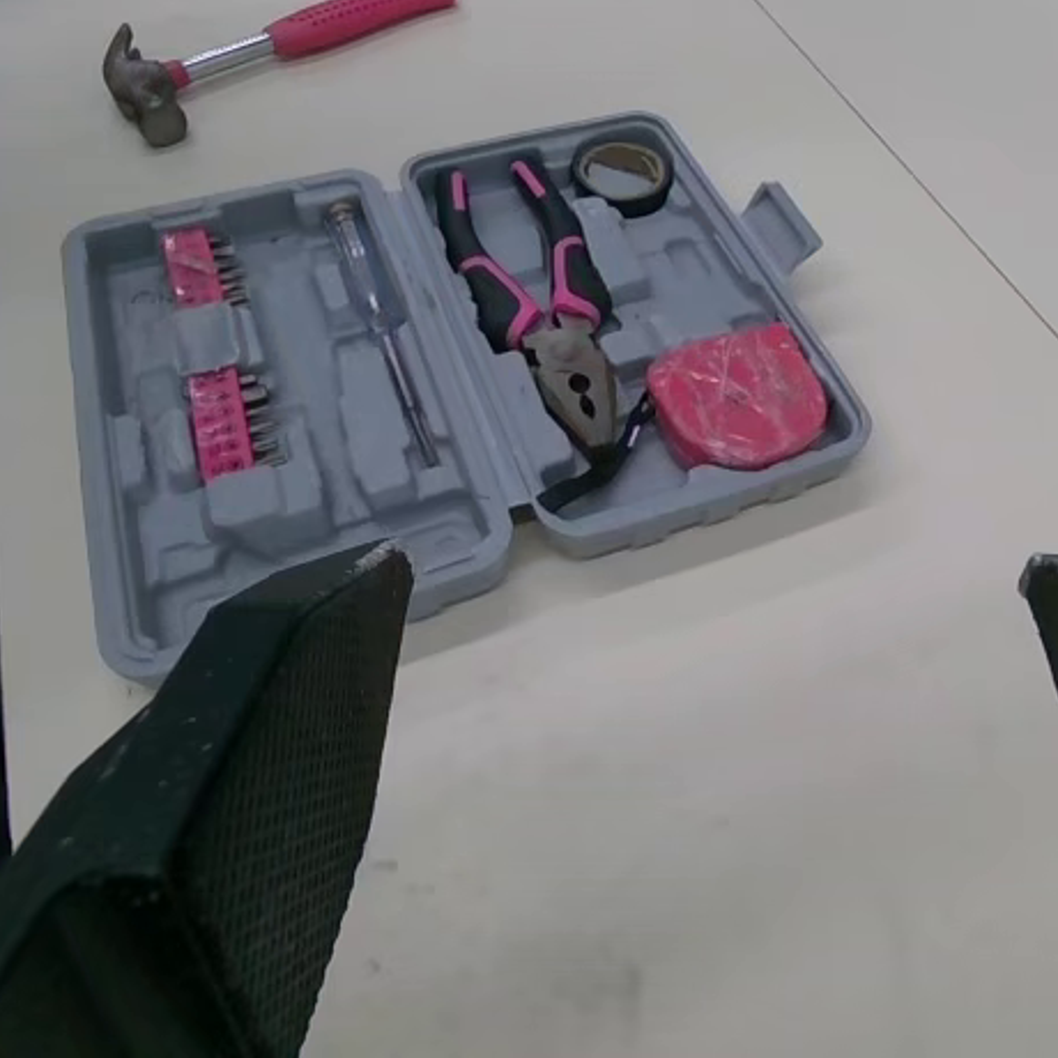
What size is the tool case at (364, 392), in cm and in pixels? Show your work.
Actual span ≈ 25.1 cm
Endpoints: (80, 462), (788, 288)
Span in the image = √((788 - 80)² + (462 - 288)²) = 729 px
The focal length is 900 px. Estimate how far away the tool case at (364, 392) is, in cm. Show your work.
Depth = focal length × actual span / span in the image = 900 × 25.1 / 729 = 31.0 cm
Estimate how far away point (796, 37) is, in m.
0.483
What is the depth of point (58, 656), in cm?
27.0
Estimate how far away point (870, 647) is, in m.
0.287
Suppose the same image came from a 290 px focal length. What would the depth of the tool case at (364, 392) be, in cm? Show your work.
Depth = focal length × actual span / span in the image = 290 × 25.1 / 729 = 10.0 cm
